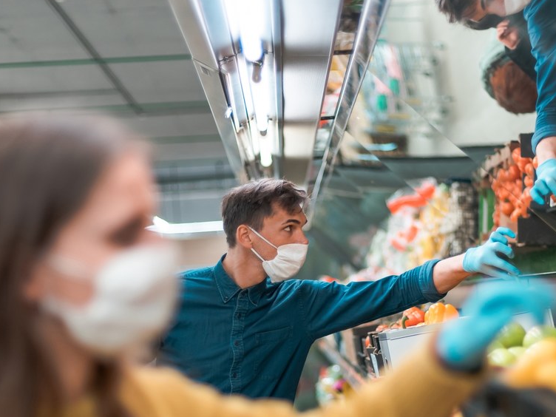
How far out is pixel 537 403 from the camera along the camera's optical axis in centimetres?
105

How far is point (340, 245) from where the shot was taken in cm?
853

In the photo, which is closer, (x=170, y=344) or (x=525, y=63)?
(x=525, y=63)

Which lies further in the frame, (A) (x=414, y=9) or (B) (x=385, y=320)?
(B) (x=385, y=320)

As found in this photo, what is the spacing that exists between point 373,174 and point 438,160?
49.3 inches

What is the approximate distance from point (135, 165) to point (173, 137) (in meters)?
11.2

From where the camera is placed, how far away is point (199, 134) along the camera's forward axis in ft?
39.9

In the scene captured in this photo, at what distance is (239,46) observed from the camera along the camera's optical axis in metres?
2.71

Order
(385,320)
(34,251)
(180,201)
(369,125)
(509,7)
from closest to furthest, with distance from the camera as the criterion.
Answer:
(34,251) < (509,7) < (369,125) < (385,320) < (180,201)

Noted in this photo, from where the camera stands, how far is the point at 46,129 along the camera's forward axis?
1100 millimetres

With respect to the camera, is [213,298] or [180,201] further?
[180,201]

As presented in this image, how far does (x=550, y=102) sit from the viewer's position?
7.83 feet

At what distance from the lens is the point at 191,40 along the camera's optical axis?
2612 mm

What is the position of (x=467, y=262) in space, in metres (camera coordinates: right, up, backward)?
(0.63, -0.18, -2.62)

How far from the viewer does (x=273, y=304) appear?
2886mm

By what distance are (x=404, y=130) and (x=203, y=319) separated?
1.48m

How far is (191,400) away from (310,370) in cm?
870

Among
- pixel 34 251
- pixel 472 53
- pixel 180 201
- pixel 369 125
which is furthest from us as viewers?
pixel 180 201

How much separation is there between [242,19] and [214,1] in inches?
8.2

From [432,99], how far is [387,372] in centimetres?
107

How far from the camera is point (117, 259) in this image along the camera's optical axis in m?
1.05

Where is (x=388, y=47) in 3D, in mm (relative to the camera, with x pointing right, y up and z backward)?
(386, 562, -2796)

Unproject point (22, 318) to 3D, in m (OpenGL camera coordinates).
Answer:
(-0.33, -0.14, -1.07)
